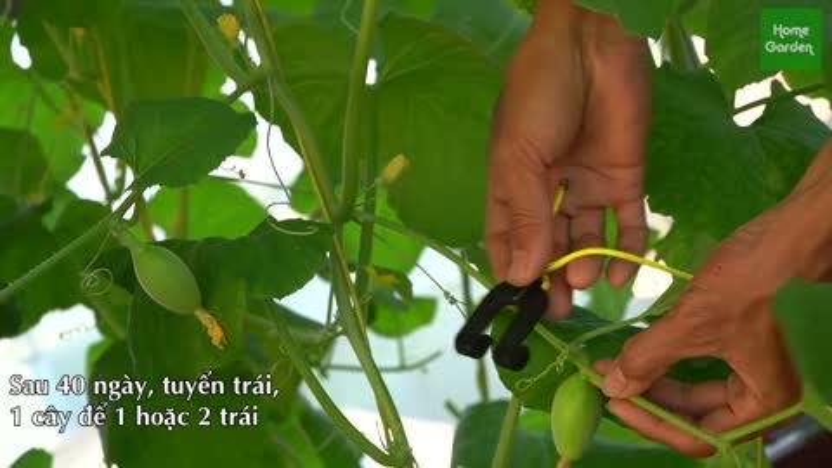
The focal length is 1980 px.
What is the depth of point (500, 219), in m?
1.156
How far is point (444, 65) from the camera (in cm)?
126.9
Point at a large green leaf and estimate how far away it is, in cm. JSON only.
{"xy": [406, 113], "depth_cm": 130.4}
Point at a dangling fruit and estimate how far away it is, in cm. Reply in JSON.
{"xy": [169, 283], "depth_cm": 103.3}
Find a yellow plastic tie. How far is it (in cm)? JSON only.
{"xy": [598, 250], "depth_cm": 108.4}
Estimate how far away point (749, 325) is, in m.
1.009
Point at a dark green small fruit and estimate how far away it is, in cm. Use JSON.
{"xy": [574, 416], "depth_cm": 103.1}
